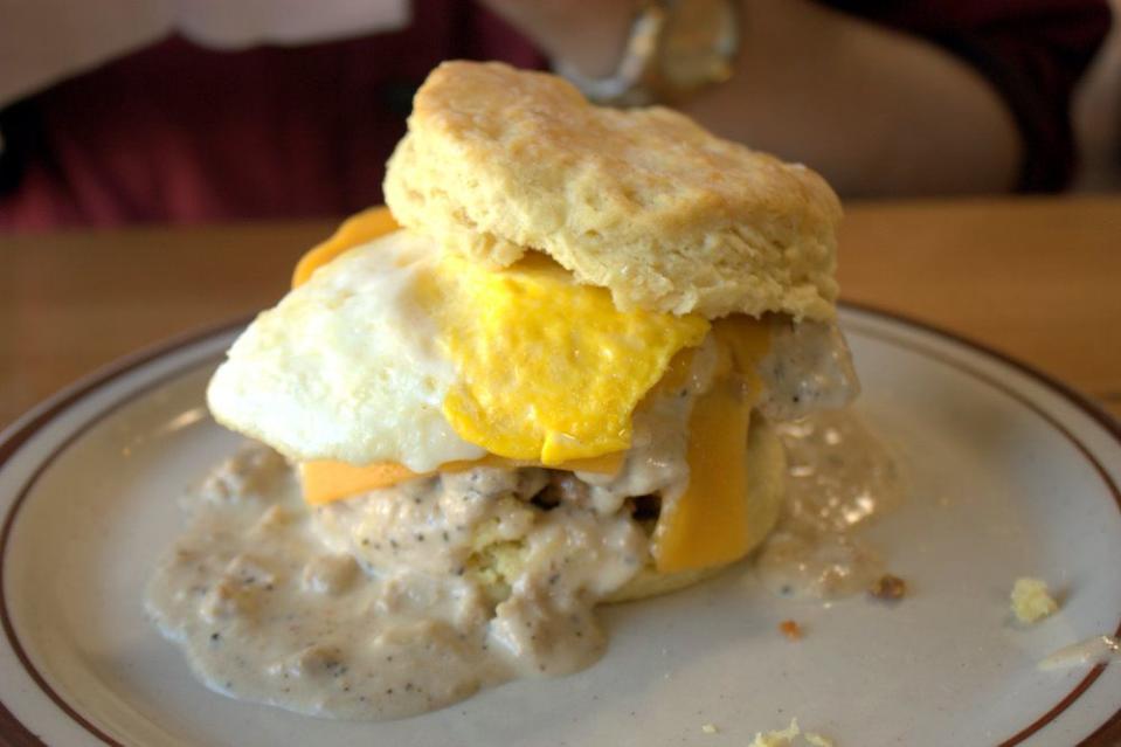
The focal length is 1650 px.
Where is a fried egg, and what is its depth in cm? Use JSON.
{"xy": [445, 360], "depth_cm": 30.8}
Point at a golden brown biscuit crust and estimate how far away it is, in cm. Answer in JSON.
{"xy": [614, 195], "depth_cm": 30.0}
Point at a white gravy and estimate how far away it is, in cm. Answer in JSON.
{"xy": [479, 558], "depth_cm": 32.9}
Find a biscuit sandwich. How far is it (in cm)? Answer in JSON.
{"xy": [549, 352], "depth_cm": 30.4}
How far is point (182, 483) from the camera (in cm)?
37.2
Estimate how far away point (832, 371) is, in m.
0.33
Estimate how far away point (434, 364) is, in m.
0.31
